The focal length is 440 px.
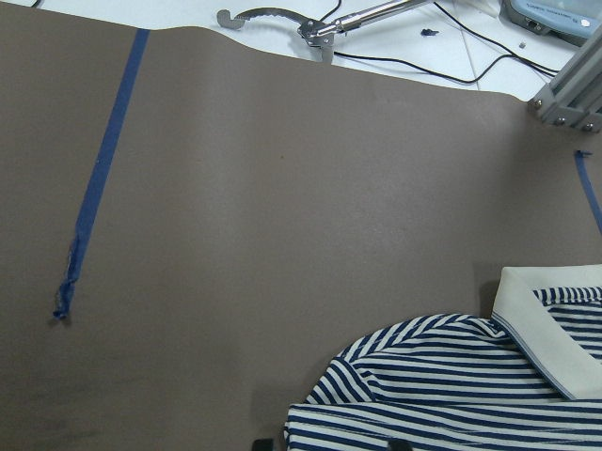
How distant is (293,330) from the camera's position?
10.52 inches

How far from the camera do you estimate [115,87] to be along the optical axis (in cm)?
33.1

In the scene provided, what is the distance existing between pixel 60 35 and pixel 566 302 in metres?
0.435

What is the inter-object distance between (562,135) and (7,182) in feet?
1.521

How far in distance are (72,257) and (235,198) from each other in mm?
108

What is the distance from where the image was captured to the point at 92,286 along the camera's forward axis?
0.253m

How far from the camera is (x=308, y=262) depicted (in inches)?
11.51

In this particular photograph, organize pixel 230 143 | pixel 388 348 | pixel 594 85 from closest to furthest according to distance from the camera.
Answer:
pixel 388 348
pixel 230 143
pixel 594 85

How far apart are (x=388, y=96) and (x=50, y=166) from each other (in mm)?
279

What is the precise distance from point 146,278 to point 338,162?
6.61 inches

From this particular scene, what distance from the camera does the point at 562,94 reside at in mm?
393

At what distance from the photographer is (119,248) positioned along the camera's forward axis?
26.8 cm

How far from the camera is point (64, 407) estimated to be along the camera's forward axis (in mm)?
219

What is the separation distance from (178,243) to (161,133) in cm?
9.2

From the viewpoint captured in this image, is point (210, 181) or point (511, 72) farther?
point (511, 72)

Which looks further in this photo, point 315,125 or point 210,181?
point 315,125

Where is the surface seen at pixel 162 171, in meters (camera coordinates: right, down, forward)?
(-0.096, -0.039, 0.303)

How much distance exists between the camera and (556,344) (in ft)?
0.954

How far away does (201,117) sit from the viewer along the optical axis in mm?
335

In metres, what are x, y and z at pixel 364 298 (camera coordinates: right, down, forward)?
(0.042, 0.046, 0.289)

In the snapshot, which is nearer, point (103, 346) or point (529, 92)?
point (103, 346)

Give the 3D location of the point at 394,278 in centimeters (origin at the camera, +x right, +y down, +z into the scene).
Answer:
(6.4, 3.5, 30.2)

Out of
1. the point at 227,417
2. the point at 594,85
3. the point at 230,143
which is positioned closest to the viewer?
the point at 227,417
